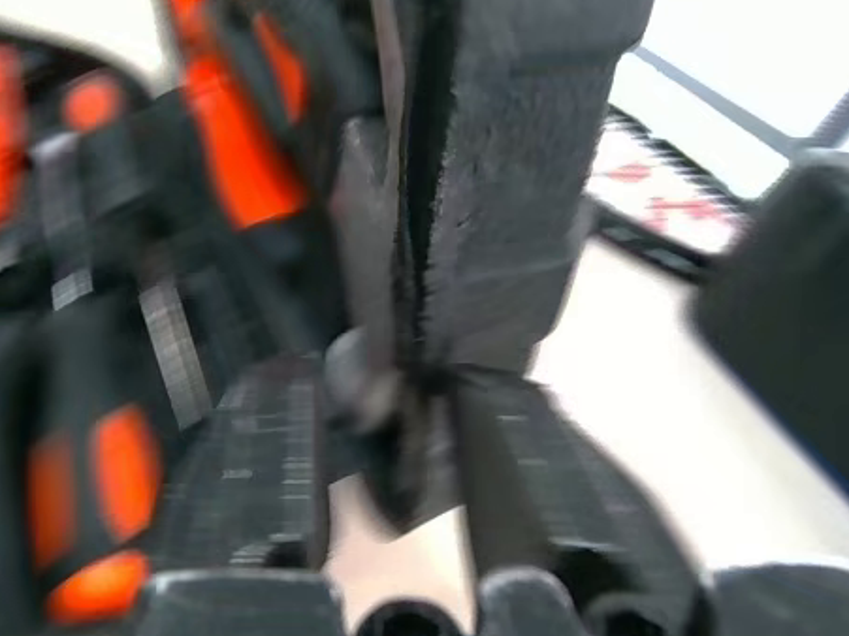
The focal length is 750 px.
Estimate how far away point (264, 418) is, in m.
0.087
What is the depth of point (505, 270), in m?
0.110
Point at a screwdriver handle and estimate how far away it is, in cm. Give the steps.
Position in the image: (96, 456)
Opposite edges: (29, 460), (159, 460)
Size in the image = 159 - 29 = 130 px
Actual size ≈ 2.7 cm
Distance = focal length * actual size / size in the image = 750 * 2.7 / 130 = 15.6 cm
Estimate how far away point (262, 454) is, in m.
0.079
